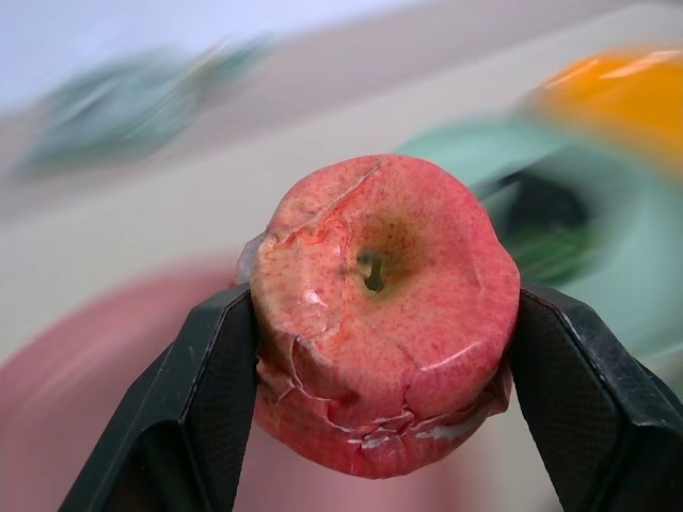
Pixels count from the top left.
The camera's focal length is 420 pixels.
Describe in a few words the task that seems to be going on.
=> Picking up or placing a toy apple
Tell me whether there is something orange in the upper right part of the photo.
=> Yes, there is a blurry orange object at the upper right.
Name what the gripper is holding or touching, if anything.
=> A worn, reddish-pink apple
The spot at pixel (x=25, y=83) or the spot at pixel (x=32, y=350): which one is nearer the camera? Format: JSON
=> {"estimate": "spot at pixel (x=32, y=350)"}
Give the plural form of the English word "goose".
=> Geese
